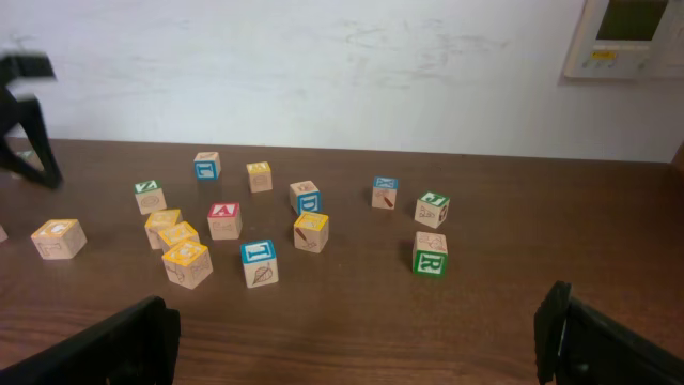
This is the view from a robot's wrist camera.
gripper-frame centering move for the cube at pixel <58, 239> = left by 290 millimeters and down by 120 millimeters
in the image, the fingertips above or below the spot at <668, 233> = below
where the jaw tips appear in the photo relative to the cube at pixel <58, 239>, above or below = below
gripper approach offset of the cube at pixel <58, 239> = 227 millimeters
